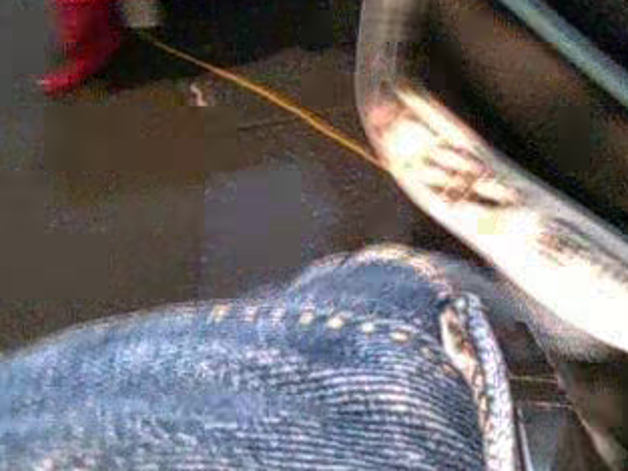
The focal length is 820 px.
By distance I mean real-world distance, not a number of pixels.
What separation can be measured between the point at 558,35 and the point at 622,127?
0.03 metres

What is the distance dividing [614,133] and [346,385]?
16.9 centimetres

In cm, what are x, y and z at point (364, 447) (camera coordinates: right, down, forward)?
(0.4, 1.7, 6.6)

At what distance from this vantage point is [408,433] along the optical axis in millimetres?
68

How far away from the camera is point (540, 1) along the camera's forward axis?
224 mm

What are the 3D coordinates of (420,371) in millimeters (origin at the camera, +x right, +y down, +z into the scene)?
(10, 13, 74)

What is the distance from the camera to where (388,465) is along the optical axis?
2.55 inches

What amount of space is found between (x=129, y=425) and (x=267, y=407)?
11 mm

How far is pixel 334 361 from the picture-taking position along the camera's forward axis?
0.07 meters

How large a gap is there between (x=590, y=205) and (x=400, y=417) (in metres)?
0.18

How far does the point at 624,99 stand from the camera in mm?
214

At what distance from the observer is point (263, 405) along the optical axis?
70 mm

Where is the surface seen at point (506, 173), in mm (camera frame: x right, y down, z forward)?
(60, -19, 247)

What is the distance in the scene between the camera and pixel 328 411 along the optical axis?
0.07 metres

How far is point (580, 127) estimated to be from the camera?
0.22m

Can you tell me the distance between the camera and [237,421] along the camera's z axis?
0.223 feet
